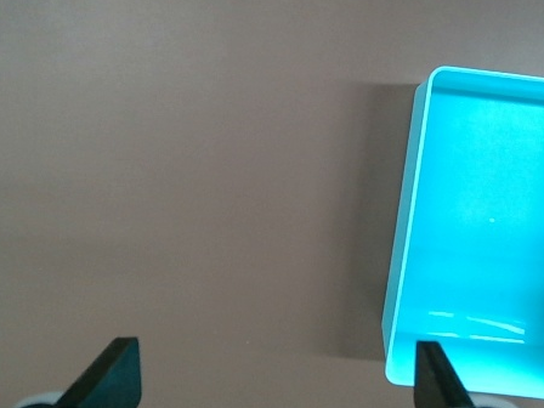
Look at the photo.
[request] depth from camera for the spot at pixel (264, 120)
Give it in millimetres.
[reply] 540
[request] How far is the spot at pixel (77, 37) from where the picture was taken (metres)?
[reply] 0.542
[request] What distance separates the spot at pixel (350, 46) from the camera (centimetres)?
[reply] 51.5
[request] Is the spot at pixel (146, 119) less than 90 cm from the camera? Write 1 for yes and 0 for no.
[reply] 1
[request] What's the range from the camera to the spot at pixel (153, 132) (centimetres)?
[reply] 55.5
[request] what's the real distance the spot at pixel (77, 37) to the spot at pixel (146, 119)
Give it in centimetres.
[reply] 12.0
